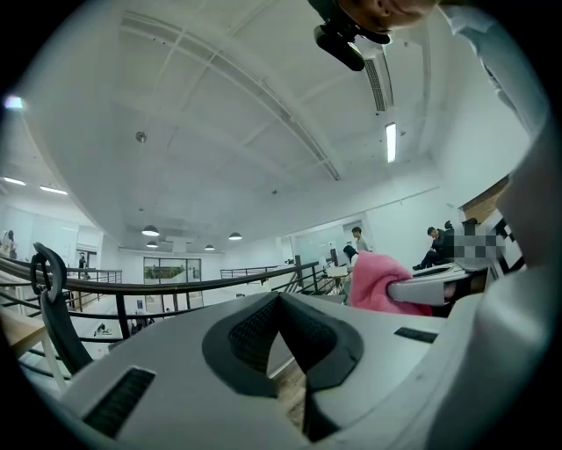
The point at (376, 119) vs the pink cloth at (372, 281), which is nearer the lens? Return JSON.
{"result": "pink cloth at (372, 281)"}

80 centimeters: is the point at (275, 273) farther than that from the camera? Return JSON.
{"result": true}

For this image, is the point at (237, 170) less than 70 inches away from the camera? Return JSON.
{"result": false}

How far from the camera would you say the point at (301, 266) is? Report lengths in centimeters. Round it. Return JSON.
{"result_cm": 220}

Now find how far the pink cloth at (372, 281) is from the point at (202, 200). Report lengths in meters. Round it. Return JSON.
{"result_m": 5.17}

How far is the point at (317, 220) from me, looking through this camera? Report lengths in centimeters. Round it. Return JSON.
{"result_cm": 420}

